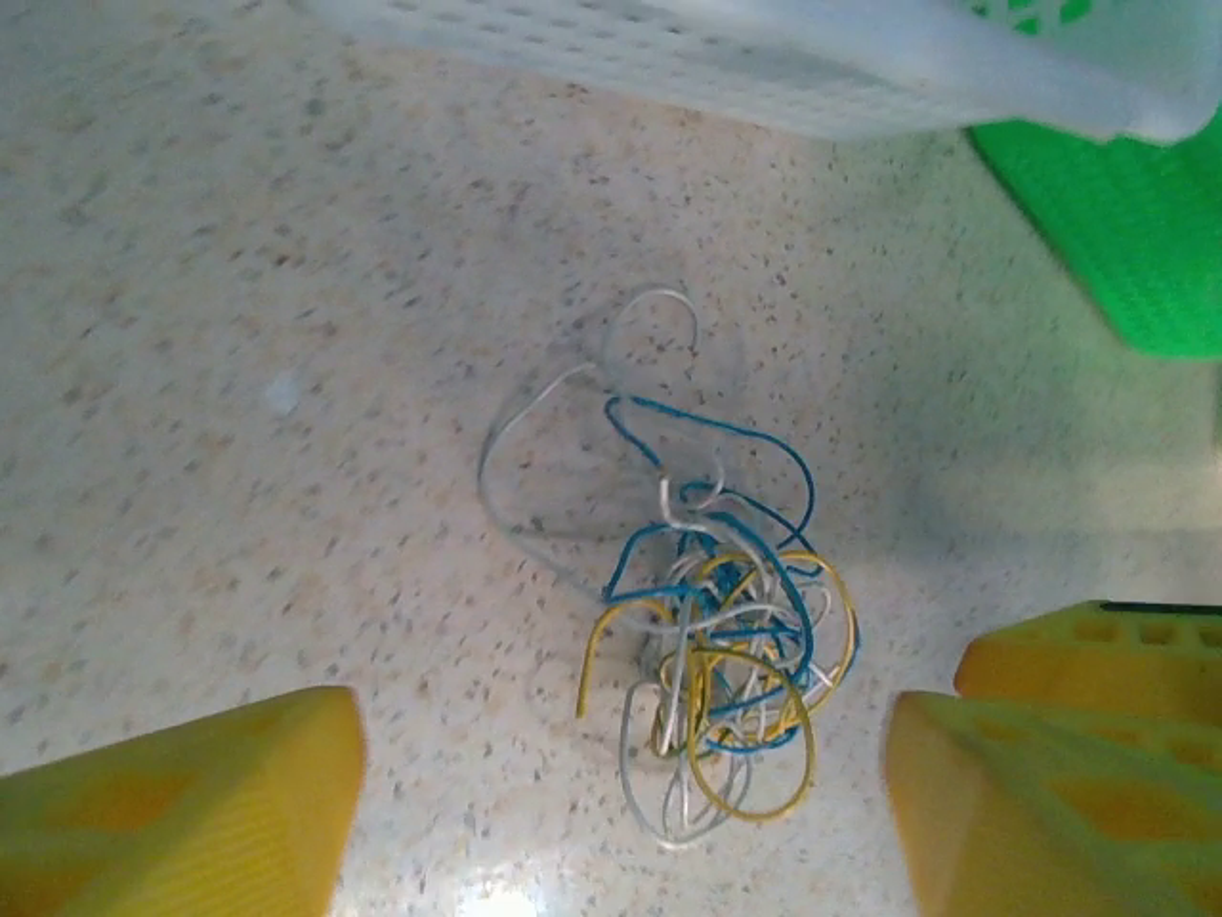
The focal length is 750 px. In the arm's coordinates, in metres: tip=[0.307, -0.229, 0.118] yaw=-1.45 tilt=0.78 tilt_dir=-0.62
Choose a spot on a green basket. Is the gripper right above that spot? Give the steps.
Green basket: pixel (1117, 237)
Where the gripper would land: (384, 626)
Offset right in the picture: about 0.288 m
Offset up in the picture: about 0.142 m
Picture right, in the arm's axes = (cos(yaw), sin(yaw)) = (cos(-1.45), sin(-1.45)) = (0.121, -0.993)
Picture up, in the arm's axes = (-sin(yaw), cos(yaw)) = (0.993, 0.121)
Move = offset right * picture right + offset up * picture up = 0.288 * (0.121, -0.993) + 0.142 * (0.993, 0.121) = (0.176, -0.269) m
Goal = tip + move = (0.307, -0.229) + (0.176, -0.269) = (0.483, -0.498) m
Distance to move = sqrt(0.176^2 + (-0.269)^2) = 0.321 m
Lined up (within 0.02 m)? 0.321 >= 0.02, so no
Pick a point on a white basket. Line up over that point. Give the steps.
White basket: pixel (764, 65)
Where the gripper would land: (384, 626)
Offset right in the picture: about 0.072 m
Offset up in the picture: about 0.136 m
Picture right, in the arm's axes = (cos(yaw), sin(yaw)) = (cos(-1.45), sin(-1.45)) = (0.121, -0.993)
Picture up, in the arm's axes = (-sin(yaw), cos(yaw)) = (0.993, 0.121)
Move = offset right * picture right + offset up * picture up = 0.072 * (0.121, -0.993) + 0.136 * (0.993, 0.121) = (0.144, -0.055) m
Goal = tip + move = (0.307, -0.229) + (0.144, -0.055) = (0.451, -0.284) m
Distance to move = sqrt(0.144^2 + (-0.055)^2) = 0.154 m
Lined up before the move (within 0.02 m)? 0.154 >= 0.02, so no
